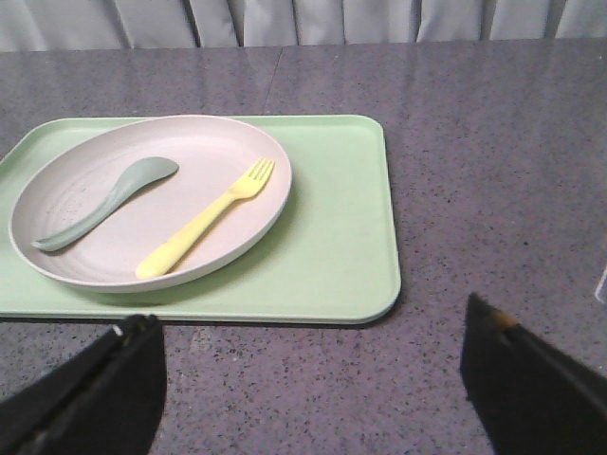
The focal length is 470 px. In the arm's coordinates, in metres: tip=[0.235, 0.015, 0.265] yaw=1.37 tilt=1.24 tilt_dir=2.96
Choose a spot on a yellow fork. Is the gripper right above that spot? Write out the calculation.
Yellow fork: pixel (167, 255)
Where the gripper would land: below the image
Gap right in the image ≈ -0.116 m
Gap up in the image ≈ 0.182 m
Image right, in the arm's axes = (cos(yaw), sin(yaw)) = (cos(1.37), sin(1.37)) = (0.199, 0.980)
Image up, in the arm's axes = (-sin(yaw), cos(yaw)) = (-0.980, 0.199)
Move = gap right × image right + gap up × image up = -0.116 × (0.199, 0.980) + 0.182 × (-0.980, 0.199) = (-0.201, -0.077) m
Goal = tip + move = (0.235, 0.015) + (-0.201, -0.077) = (0.034, -0.062) m
Length of the move = √((-0.201)² + (-0.077)²) = 0.215 m
Lined up (within 0.02 m)? 0.215 ≥ 0.02, so no
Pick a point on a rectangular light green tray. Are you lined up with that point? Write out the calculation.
Rectangular light green tray: pixel (323, 267)
Where the gripper would land: below the image
Gap right in the image ≈ 0.000 m
Gap up in the image ≈ 0.174 m
Image right, in the arm's axes = (cos(yaw), sin(yaw)) = (cos(1.37), sin(1.37)) = (0.199, 0.980)
Image up, in the arm's axes = (-sin(yaw), cos(yaw)) = (-0.980, 0.199)
Move = gap right × image right + gap up × image up = 0.000 × (0.199, 0.980) + 0.174 × (-0.980, 0.199) = (-0.171, 0.035) m
Goal = tip + move = (0.235, 0.015) + (-0.171, 0.035) = (0.064, 0.050) m
Length of the move = √((-0.171)² + 0.035²) = 0.175 m
Lined up (within 0.02 m)? 0.175 ≥ 0.02, so no
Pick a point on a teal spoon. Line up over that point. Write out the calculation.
Teal spoon: pixel (150, 170)
Where the gripper would land: below the image
Gap right in the image ≈ -0.150 m
Gap up in the image ≈ 0.284 m
Image right, in the arm's axes = (cos(yaw), sin(yaw)) = (cos(1.37), sin(1.37)) = (0.199, 0.980)
Image up, in the arm's axes = (-sin(yaw), cos(yaw)) = (-0.980, 0.199)
Move = gap right × image right + gap up × image up = -0.150 × (0.199, 0.980) + 0.284 × (-0.980, 0.199) = (-0.308, -0.090) m
Goal = tip + move = (0.235, 0.015) + (-0.308, -0.090) = (-0.073, -0.075) m
Length of the move = √((-0.308)² + (-0.090)²) = 0.321 m
Already lined up (within 0.02 m)? 0.321 ≥ 0.02, so no
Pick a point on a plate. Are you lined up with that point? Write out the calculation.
Plate: pixel (213, 149)
Where the gripper would land: below the image
Gap right in the image ≈ -0.100 m
Gap up in the image ≈ 0.327 m
Image right, in the arm's axes = (cos(yaw), sin(yaw)) = (cos(1.37), sin(1.37)) = (0.199, 0.980)
Image up, in the arm's axes = (-sin(yaw), cos(yaw)) = (-0.980, 0.199)
Move = gap right × image right + gap up × image up = -0.100 × (0.199, 0.980) + 0.327 × (-0.980, 0.199) = (-0.340, -0.033) m
Goal = tip + move = (0.235, 0.015) + (-0.340, -0.033) = (-0.105, -0.018) m
Length of the move = √((-0.340)² + (-0.033)²) = 0.342 m
Lined up (within 0.02 m)? 0.342 ≥ 0.02, so no
